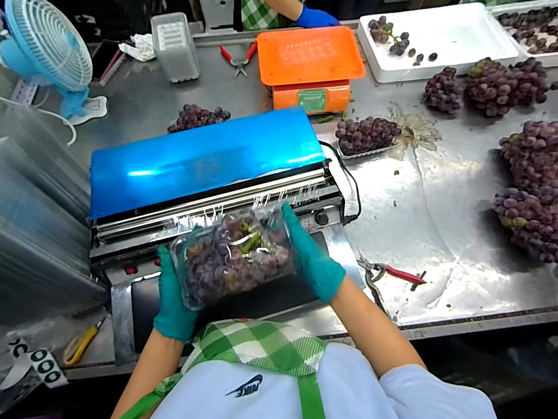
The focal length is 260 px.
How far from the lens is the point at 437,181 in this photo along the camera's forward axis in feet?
2.414

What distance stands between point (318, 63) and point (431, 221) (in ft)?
1.858

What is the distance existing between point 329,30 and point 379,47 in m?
0.249

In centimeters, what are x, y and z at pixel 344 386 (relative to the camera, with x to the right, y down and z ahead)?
(6.0, 16.2, 23.3)

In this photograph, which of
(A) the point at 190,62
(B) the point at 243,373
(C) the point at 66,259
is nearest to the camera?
(B) the point at 243,373

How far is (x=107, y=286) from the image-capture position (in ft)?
1.699

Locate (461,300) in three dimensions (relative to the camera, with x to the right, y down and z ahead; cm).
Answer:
(43.1, 21.4, 60.2)

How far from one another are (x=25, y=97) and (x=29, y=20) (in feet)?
1.427

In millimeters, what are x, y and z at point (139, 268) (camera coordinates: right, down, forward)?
(-280, 118, 514)

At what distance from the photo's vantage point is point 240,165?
0.554m

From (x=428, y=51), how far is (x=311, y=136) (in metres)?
0.728

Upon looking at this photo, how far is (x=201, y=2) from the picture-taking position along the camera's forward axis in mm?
1401

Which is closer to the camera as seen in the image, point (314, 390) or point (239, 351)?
point (314, 390)

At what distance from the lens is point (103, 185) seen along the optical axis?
51.8cm

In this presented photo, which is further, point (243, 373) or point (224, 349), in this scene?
point (224, 349)

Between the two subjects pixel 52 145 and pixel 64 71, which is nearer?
pixel 52 145

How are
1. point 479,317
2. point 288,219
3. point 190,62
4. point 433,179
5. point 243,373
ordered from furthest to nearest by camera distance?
1. point 190,62
2. point 433,179
3. point 479,317
4. point 288,219
5. point 243,373

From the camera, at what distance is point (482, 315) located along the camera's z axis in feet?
1.935

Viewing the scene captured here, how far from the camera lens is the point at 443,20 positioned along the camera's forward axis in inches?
40.97

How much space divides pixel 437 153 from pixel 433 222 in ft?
0.766

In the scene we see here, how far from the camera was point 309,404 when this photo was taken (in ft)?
0.691

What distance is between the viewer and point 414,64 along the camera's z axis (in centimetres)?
91.0

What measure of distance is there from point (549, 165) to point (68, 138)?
137.8 cm
